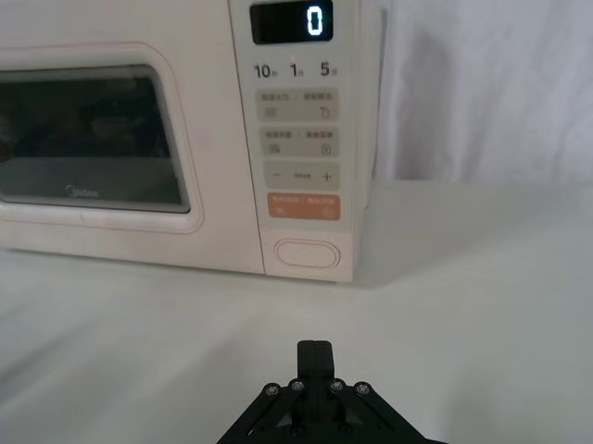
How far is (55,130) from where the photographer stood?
0.316m

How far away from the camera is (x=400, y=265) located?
0.362 m

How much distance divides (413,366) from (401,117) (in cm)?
41.0

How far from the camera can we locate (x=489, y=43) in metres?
0.482

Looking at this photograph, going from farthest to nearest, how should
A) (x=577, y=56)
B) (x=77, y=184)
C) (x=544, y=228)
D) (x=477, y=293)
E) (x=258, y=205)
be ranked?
(x=577, y=56) > (x=544, y=228) > (x=77, y=184) > (x=477, y=293) > (x=258, y=205)

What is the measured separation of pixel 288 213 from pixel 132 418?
0.182 m

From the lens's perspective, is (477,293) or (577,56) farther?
(577,56)

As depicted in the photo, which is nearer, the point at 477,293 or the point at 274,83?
the point at 274,83

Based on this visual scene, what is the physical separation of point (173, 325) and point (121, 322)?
4.8 cm

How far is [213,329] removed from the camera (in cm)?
30.5

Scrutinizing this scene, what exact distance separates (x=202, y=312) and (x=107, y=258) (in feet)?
0.497

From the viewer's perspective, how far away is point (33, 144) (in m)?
0.329

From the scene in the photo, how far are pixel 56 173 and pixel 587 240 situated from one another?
539 mm

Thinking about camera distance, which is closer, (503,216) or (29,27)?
(29,27)

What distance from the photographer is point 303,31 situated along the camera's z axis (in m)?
0.226

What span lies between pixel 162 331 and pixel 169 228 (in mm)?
92

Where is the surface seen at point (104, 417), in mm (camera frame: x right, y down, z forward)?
(-129, 131, 244)

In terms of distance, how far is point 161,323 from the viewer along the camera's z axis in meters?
0.314

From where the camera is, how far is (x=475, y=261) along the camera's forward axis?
1.190ft

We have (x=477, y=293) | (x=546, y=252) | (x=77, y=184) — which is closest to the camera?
(x=477, y=293)

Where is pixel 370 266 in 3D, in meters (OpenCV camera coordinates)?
(0.075, 0.043, 0.365)

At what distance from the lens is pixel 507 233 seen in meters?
0.400

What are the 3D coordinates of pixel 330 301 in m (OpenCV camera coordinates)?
(0.031, 0.069, 0.327)
